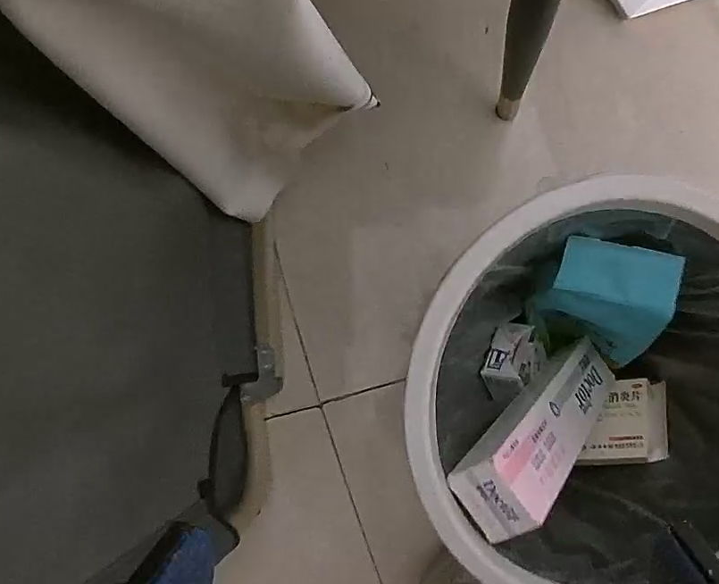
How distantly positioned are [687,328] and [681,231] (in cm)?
10.8

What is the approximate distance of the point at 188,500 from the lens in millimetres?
419

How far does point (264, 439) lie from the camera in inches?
21.38

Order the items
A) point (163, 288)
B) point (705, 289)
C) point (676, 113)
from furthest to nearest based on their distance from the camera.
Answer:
point (676, 113), point (163, 288), point (705, 289)

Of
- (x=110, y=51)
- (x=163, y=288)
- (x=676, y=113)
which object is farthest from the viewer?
(x=676, y=113)

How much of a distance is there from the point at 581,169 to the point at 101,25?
1.449 ft

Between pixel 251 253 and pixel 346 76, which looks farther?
pixel 251 253

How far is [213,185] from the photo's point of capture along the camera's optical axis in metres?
0.435

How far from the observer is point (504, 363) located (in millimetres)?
377

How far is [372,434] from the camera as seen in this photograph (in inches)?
20.76

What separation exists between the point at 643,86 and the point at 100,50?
1.643 ft

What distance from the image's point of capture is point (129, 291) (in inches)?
13.49

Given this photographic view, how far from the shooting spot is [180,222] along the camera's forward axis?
0.410 metres

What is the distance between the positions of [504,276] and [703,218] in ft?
0.382

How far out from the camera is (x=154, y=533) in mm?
359

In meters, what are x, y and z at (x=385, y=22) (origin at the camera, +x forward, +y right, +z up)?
(0.540, 0.020, 0.291)

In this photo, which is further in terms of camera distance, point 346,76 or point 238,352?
point 238,352

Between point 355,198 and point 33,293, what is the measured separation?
0.343 metres

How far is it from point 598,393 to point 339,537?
1.037ft

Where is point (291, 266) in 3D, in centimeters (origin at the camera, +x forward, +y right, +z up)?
(54.7, -6.8, 2.6)

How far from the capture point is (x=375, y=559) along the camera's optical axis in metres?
0.523

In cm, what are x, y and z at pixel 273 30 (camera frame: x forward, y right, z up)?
(22.3, -4.1, 11.7)

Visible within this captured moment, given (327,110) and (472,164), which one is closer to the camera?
(327,110)
